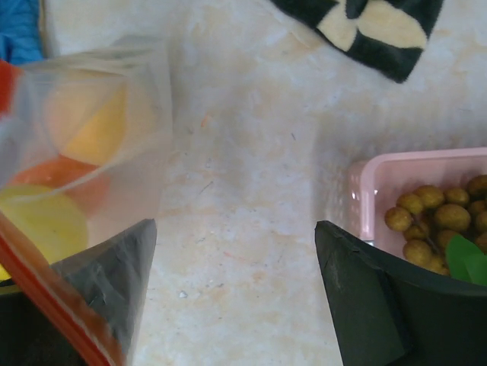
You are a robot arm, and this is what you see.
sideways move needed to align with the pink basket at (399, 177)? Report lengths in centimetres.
right by 16.2cm
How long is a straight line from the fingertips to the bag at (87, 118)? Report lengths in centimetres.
22.4cm
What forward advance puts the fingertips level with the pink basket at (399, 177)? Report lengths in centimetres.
11.8cm
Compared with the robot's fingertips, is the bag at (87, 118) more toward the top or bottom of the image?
top
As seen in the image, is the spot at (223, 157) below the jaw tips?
no
